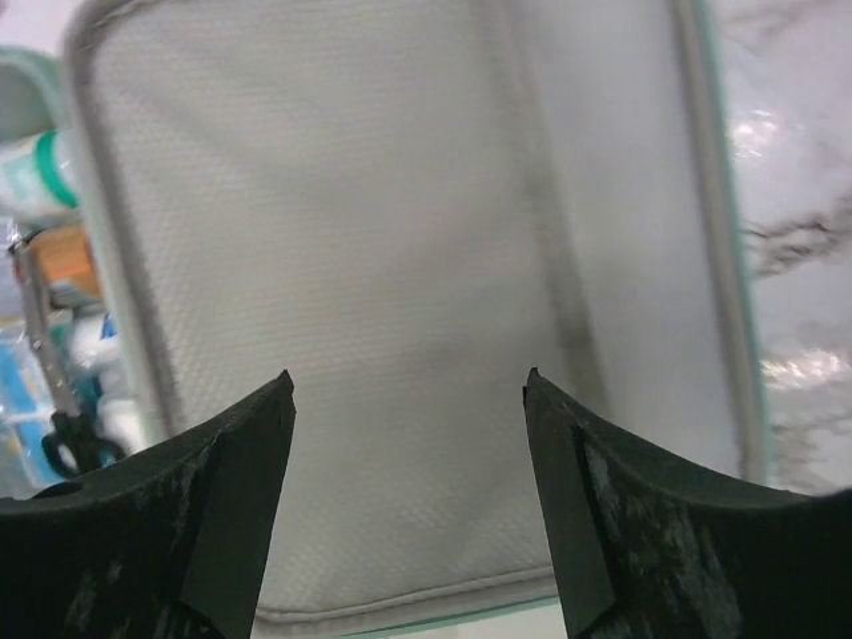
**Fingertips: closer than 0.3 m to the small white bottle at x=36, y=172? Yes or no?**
yes

